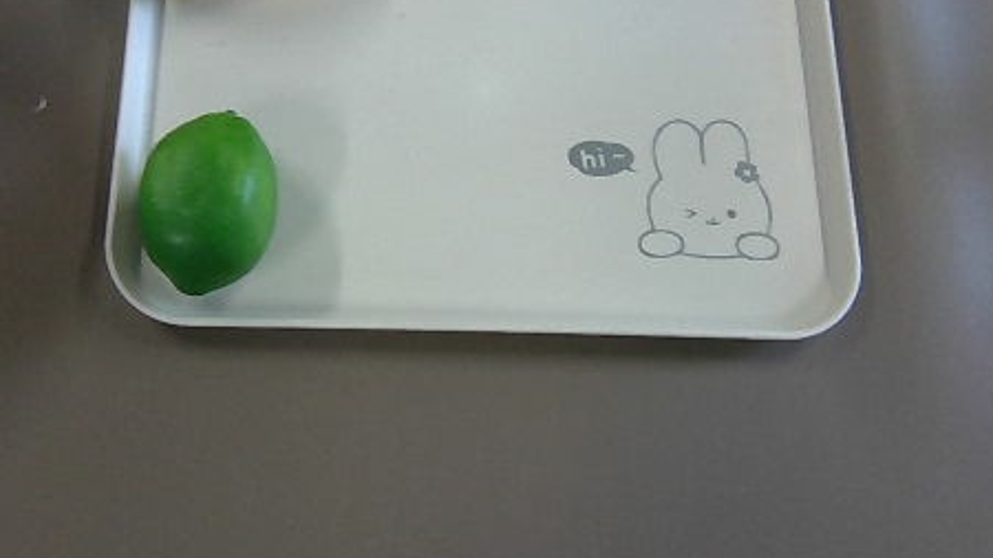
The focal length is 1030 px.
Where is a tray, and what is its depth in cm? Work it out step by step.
Location: (537, 84)
Edge pixels: (123, 85), (840, 101)
Apparent size = sqrt((840 - 123)^2 + (101 - 85)^2) = 717 px
Actual size ≈ 30.8 cm
Distance = focal length * actual size / apparent size = 1030 * 30.8 / 717 = 44.2 cm
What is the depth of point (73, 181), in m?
0.427
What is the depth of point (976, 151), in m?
0.453
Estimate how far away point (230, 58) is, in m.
0.446
